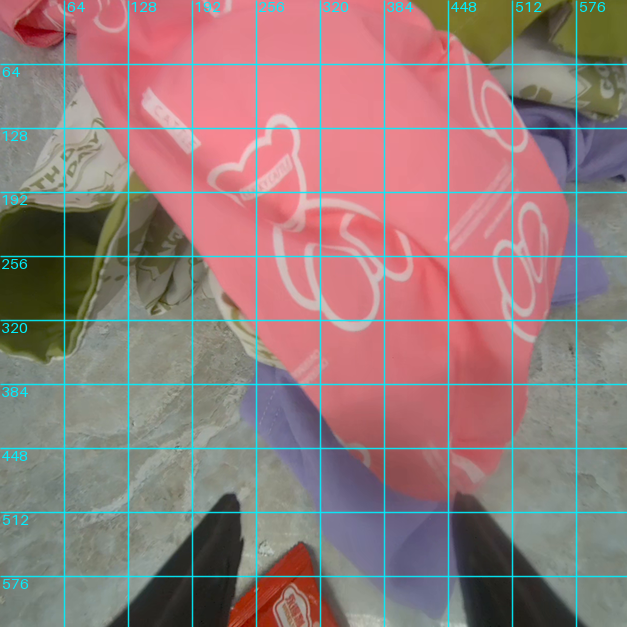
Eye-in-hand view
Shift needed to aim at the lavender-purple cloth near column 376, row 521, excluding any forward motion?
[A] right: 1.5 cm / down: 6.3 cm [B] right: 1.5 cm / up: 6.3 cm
[A]

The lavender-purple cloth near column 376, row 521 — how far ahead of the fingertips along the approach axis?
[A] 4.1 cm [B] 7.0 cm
[A]

